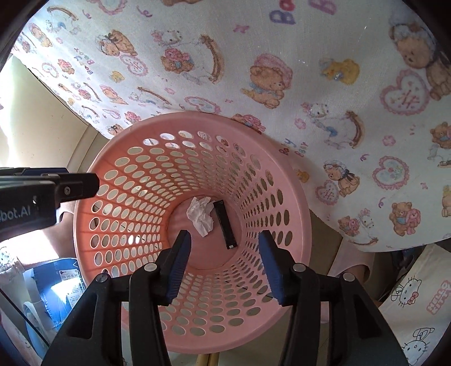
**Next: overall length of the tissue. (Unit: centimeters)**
7.0 centimetres

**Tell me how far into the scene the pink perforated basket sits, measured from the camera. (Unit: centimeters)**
22.8 centimetres

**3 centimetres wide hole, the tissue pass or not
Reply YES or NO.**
NO

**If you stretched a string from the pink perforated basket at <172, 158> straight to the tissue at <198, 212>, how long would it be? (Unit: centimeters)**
14.6 centimetres

